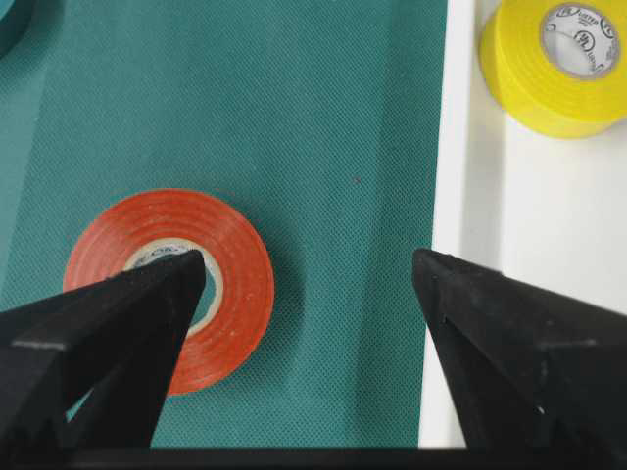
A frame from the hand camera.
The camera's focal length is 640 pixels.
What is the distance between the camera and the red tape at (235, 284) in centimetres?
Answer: 23.1
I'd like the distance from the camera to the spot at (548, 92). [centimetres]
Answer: 25.8
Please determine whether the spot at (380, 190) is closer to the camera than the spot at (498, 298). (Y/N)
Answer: N.
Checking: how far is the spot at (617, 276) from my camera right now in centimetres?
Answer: 26.8
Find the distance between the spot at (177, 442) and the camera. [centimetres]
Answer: 23.3
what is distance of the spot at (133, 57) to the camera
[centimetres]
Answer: 26.3
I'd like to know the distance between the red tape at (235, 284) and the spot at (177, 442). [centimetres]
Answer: 6.2
